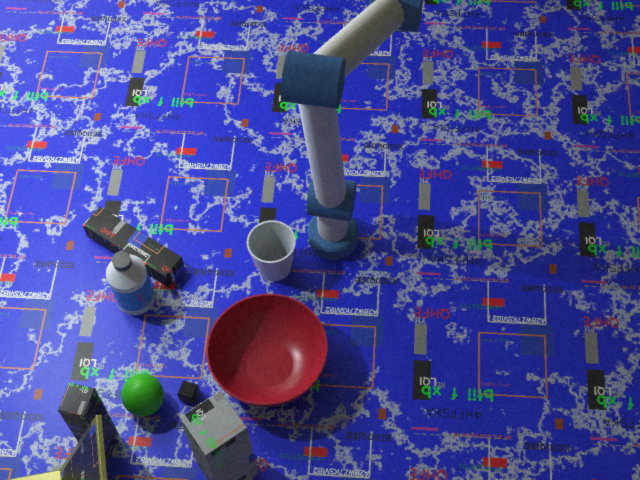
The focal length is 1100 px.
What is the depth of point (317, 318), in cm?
174.4
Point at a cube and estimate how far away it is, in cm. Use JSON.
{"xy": [188, 392], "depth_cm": 173.2}
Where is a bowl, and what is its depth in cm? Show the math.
Location: (266, 350)
Endpoints: (206, 350), (326, 350)
Size in pixels = 326 - 206 = 120 px
Physical size ≈ 18.9 cm
Depth = focal length × physical size / size in pixels = 1100 × 18.9 / 120 = 173.2 cm
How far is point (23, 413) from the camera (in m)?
1.75
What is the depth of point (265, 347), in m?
1.79
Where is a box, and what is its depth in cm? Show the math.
Location: (135, 244)
Endpoints: (88, 218), (179, 274)
Size in pixels = √((179 - 88)² + (274 - 218)²) = 107 px
Physical size ≈ 18.9 cm
Depth = focal length × physical size / size in pixels = 1100 × 18.9 / 107 = 194.3 cm
